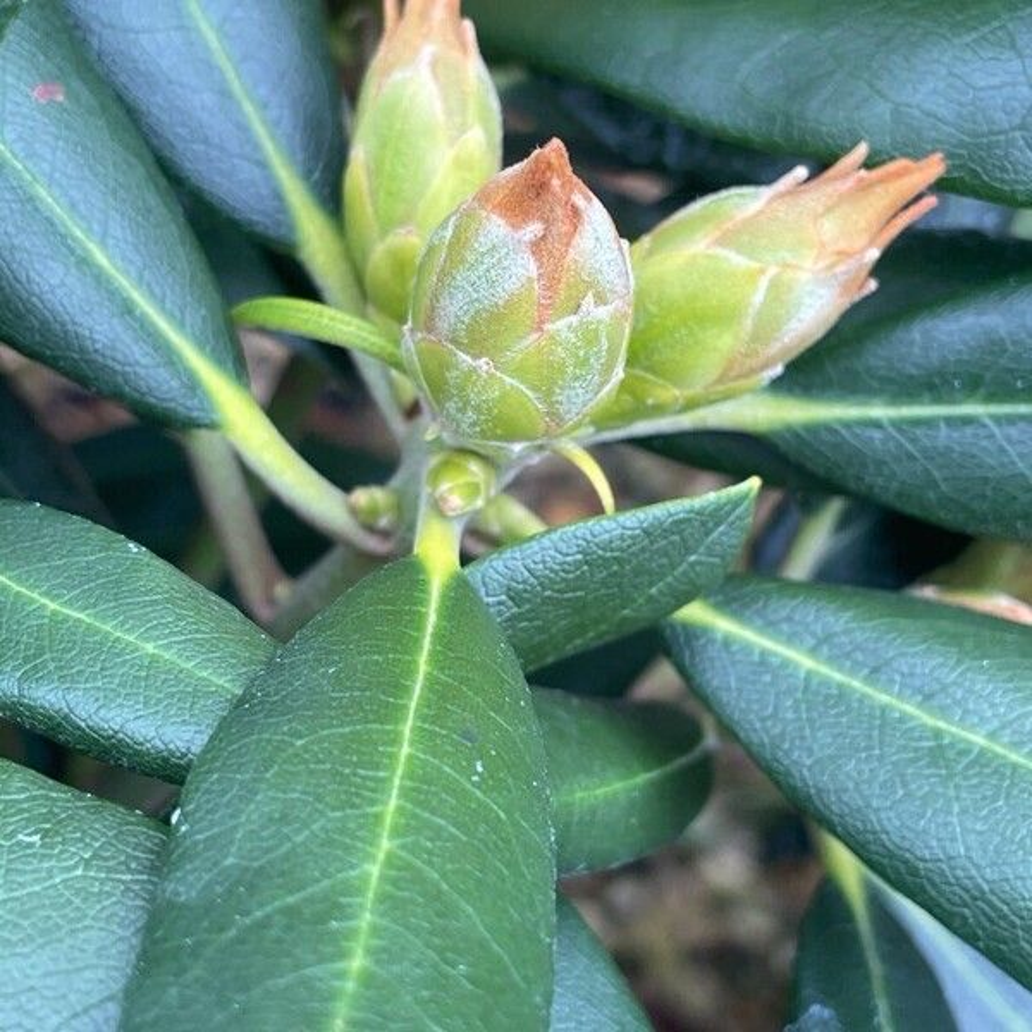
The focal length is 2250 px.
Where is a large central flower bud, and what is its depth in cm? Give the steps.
Location: (520, 308)
Edges: (489, 442), (558, 143)
Span in the image = √((558 − 489)² + (442 − 143)²) = 307 px
Physical span ≈ 2.7 cm
Depth = focal length × physical span ÷ span in the image = 2250 × 2.7 ÷ 307 = 19.8 cm
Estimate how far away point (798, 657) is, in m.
0.23
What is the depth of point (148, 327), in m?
0.23
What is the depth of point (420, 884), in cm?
18.0
